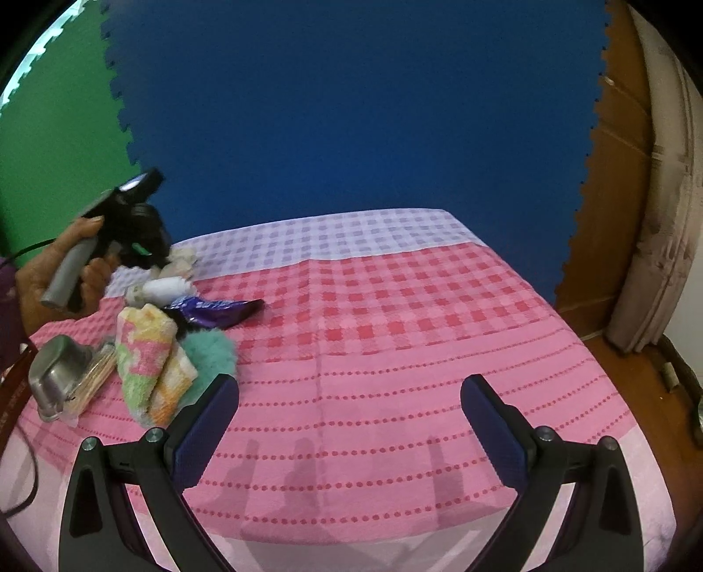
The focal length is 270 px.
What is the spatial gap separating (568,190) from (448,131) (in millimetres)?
341

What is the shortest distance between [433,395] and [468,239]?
258 mm

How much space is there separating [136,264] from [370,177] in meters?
0.386

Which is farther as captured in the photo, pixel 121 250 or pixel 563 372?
pixel 121 250

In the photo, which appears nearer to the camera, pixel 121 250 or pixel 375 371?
pixel 375 371

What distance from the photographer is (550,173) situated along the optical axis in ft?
1.370

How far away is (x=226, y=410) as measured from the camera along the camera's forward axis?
0.092 m

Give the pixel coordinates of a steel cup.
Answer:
[59,374]

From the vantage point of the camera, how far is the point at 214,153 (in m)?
0.372

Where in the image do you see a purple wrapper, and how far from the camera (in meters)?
[215,310], 0.224 meters

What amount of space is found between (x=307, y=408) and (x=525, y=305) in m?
0.211

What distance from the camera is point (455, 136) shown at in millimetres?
385

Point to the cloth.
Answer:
[182,260]

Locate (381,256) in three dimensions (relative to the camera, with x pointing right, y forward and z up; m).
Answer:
(0.038, 0.325, 0.051)

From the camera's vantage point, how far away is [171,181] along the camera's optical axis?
38.3 cm

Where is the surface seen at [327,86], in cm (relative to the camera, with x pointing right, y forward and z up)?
(-3.4, 32.8, 32.8)

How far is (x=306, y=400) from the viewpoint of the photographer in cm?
16.7

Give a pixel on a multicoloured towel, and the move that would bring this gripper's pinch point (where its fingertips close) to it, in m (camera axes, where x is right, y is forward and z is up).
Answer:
(150, 357), offset (-0.120, -0.001, 0.001)

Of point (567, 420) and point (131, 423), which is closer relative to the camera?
point (567, 420)

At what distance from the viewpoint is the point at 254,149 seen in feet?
1.245

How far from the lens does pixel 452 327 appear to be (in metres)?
0.209

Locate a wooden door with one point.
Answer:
[615,176]
